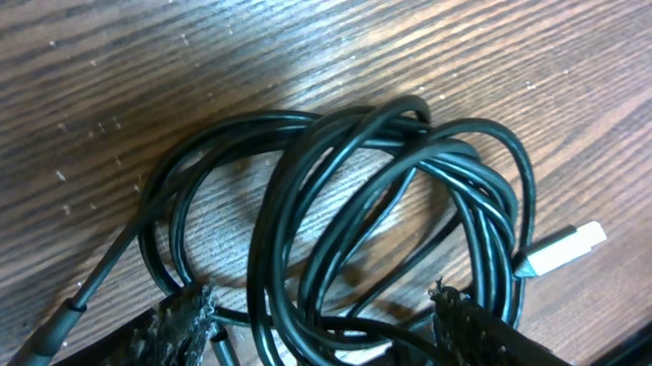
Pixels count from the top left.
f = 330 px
<question>Please, the length of the flat silver-tipped plug?</question>
<answer>3.4 centimeters</answer>
<question>Guess how far the flat silver-tipped plug is from the lens.</question>
<answer>11.7 centimeters</answer>
<question>Grasp planning: width of the flat silver-tipped plug?</question>
<answer>1.1 centimeters</answer>
